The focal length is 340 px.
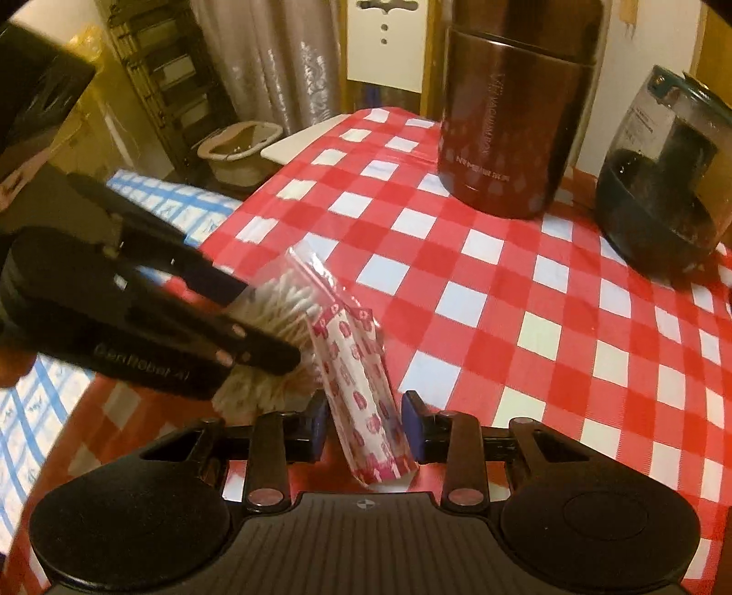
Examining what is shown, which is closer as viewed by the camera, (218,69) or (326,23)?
(326,23)

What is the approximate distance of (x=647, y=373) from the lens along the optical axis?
15.8cm

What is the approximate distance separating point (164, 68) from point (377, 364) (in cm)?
191.4

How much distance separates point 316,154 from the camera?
299 mm

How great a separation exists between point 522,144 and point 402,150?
0.412 ft

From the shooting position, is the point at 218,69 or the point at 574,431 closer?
the point at 574,431

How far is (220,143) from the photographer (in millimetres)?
1425

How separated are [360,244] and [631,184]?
214mm

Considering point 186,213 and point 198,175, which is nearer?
point 186,213

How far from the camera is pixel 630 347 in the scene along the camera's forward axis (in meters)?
0.169

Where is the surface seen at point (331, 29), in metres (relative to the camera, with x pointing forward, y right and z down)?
(0.967, -0.119, -1.103)

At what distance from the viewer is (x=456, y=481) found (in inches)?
2.47

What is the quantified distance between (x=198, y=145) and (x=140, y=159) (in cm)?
33.7

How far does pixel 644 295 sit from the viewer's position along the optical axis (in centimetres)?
19.0

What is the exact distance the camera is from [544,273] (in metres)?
0.207

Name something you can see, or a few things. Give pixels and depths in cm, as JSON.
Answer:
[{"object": "tissue pack", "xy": [361, 366], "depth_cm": 13.4}, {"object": "swab bag", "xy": [284, 298], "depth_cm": 19.6}]

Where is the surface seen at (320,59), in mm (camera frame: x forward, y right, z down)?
(1107, -174, -1056)

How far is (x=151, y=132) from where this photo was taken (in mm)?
1297
